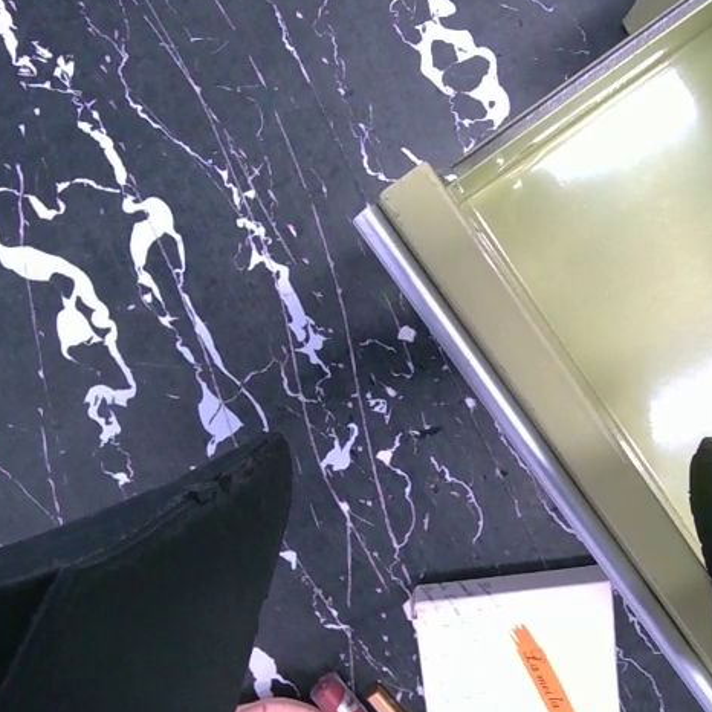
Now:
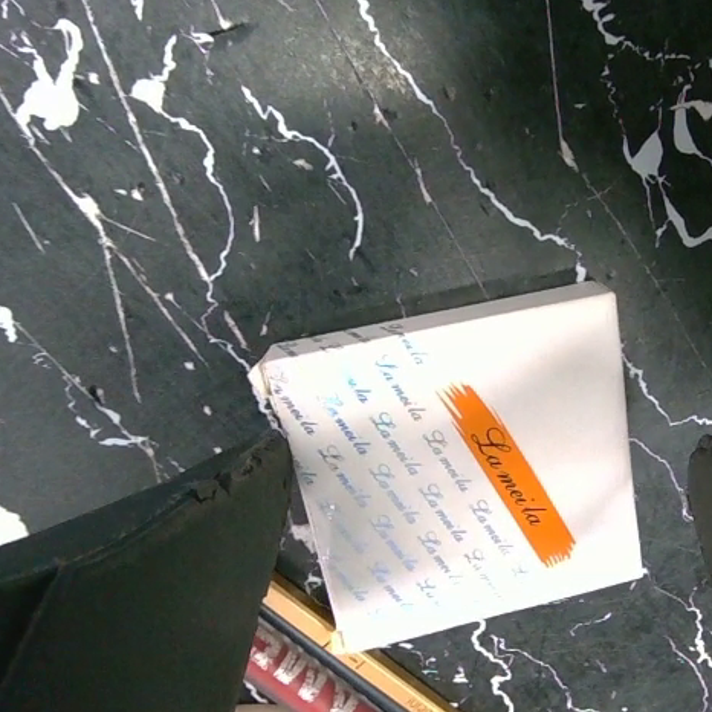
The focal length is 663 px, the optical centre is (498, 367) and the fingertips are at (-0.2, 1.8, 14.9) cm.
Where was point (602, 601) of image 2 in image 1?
out of view
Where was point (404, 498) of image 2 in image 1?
[480, 684]
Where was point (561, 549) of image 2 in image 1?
out of view
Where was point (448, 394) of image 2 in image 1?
[512, 629]
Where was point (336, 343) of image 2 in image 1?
[453, 593]
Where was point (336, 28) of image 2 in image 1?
[481, 431]
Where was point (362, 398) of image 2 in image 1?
[463, 625]
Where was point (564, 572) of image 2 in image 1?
out of view
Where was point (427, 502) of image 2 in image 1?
[493, 687]
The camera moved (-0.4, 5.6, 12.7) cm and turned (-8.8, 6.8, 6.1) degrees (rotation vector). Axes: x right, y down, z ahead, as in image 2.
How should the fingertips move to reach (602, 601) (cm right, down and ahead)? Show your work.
In image 1: out of view, so can't triangulate
Estimated depth ≈ 19.2 cm
Right of the camera = (x - centre x) · depth / focal length = (602 - 498) · 19.2 / 663 = 3.0 cm
Down from the camera = (y - centre y) · depth / focal length = (601 - 367) · 19.2 / 663 = 6.8 cm
Offset = (right, down, depth) - fingertips = (3.0, 6.8, 19.2) - (-0.2, 1.8, 14.9) = (3.2, 5.0, 4.3) cm
Would the fingertips close on that exact spot? no
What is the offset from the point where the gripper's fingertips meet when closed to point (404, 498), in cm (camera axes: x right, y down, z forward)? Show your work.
In image 1: (480, 684)
Lens distortion: small
Without the rotation = (480, 684) rotated by (8.8, -6.8, -6.1) degrees = (431, 573)
Parallax in y = 573 - 498 = 75 px
Pixels from centre = 573 - 367 = 206 px
Depth = (focal length · move down - pixels from centre · move ahead) / parallax = (663 · 5.6 - 206 · 12.7) / 75 = (3712.8 - 2616.2) / 75 = 1096.6 / 75 = 14.6 cm
Right of the camera = (x - centre x) · depth / focal length = (404 - 498) · 14.6 / 663 = -2.1 cm
Down from the camera = (y - centre y) · depth / focal length = (498 - 367) · 14.6 / 663 = 2.9 cm
Offset = (right, down, depth) - fingertips = (-2.1, 2.9, 14.6) - (-0.2, 1.8, 14.9) = (-1.9, 1.1, -0.3) cm
Would the fingertips close on that exact spot? yes
